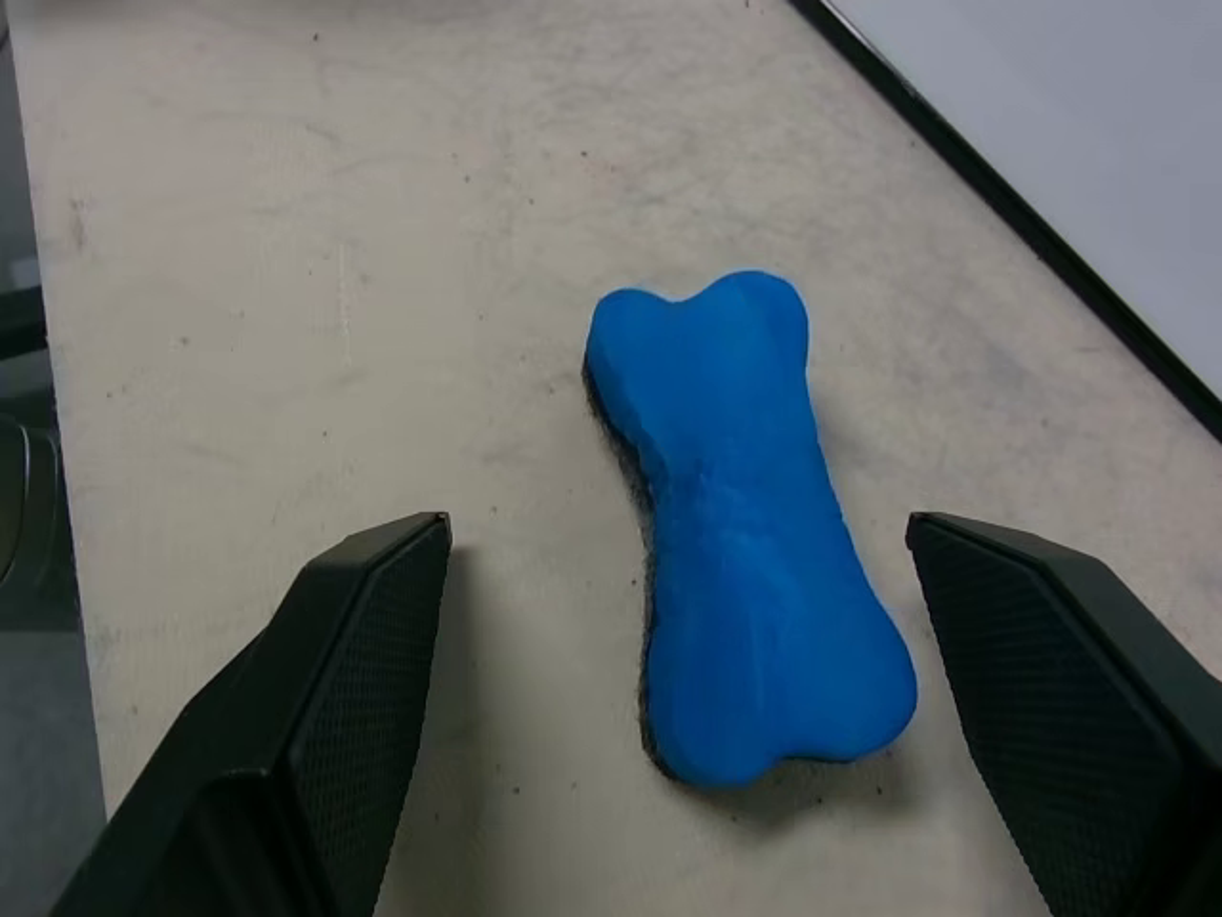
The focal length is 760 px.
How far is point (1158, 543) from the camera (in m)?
0.13
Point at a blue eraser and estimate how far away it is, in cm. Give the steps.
Pixel: (745, 528)
Opposite edges: (710, 286), (788, 757)
Apparent size = sqrt((788 - 710)^2 + (757 - 286)^2) = 477 px
Physical size ≈ 7.0 cm
Depth = focal length * physical size / apparent size = 760 * 7.0 / 477 = 11.2 cm
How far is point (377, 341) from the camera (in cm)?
12.7
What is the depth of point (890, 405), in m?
0.14
